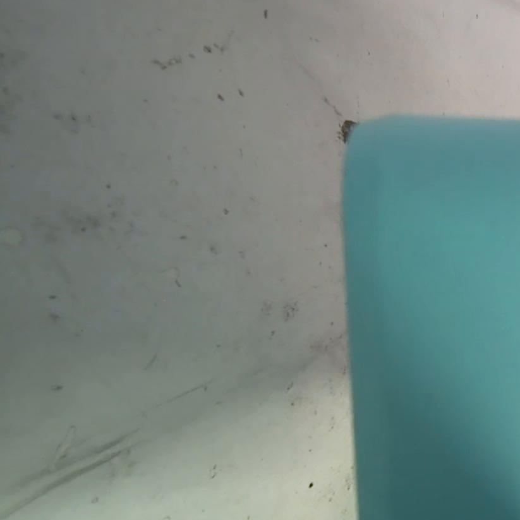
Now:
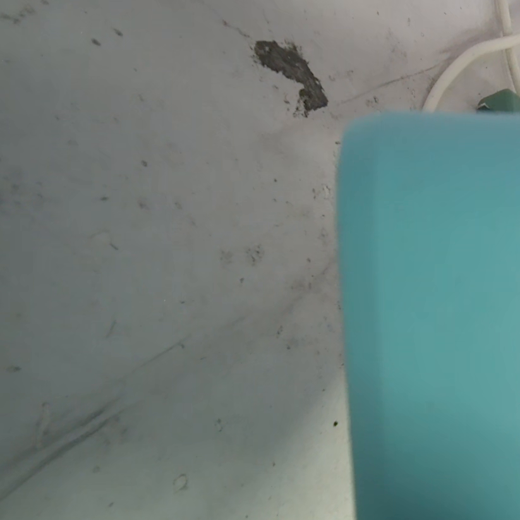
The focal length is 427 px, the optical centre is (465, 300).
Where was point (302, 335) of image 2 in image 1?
[306, 394]
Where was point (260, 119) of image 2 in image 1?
[329, 188]
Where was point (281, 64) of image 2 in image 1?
hidden
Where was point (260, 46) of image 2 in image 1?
[346, 125]
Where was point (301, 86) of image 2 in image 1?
hidden
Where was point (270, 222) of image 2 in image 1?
[310, 282]
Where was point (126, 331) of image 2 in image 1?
[163, 366]
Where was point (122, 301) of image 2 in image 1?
[168, 337]
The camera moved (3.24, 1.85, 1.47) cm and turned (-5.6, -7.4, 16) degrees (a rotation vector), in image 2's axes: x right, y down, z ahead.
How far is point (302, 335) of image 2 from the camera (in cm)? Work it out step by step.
In image 1: (306, 394)
Lens distortion: small, but non-square pixels can throw off triangulation
Depth ≈ 16.7 cm
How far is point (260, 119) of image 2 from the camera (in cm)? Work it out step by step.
In image 1: (329, 188)
Lens distortion: small, but non-square pixels can throw off triangulation
Depth ≈ 16.2 cm
